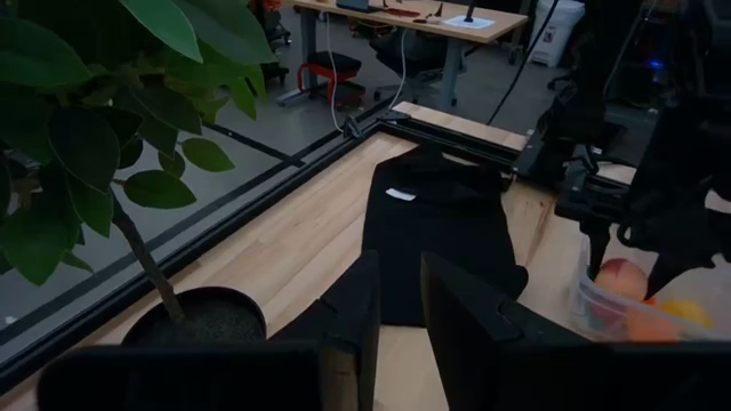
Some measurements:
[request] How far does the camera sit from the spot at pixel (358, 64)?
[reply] 2951 millimeters.
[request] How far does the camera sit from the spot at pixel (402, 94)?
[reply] 2999 millimeters.
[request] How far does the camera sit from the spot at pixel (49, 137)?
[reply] 112 millimeters.
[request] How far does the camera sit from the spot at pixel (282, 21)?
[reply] 3624 millimeters.
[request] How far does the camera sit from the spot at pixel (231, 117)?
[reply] 2812 millimeters.
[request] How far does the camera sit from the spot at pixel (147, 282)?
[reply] 465 millimeters.
